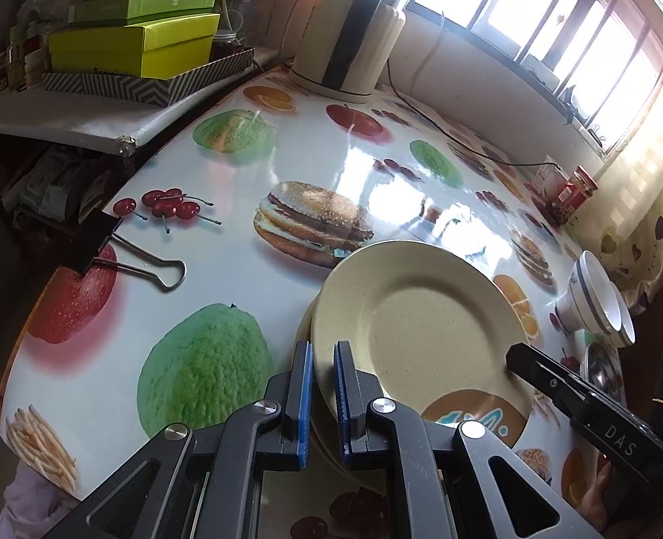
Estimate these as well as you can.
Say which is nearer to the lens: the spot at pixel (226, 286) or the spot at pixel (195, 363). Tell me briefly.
The spot at pixel (195, 363), I think.
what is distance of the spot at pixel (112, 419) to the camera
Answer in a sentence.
It's about 10.0 cm away.
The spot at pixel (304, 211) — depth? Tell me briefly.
Depth: 22.3 cm.
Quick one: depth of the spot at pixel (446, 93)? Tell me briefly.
54.5 cm.
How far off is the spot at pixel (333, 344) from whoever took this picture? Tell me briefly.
13.1 cm from the camera.
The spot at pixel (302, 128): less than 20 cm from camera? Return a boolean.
false
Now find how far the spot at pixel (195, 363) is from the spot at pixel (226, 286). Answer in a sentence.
It's about 5.1 cm.
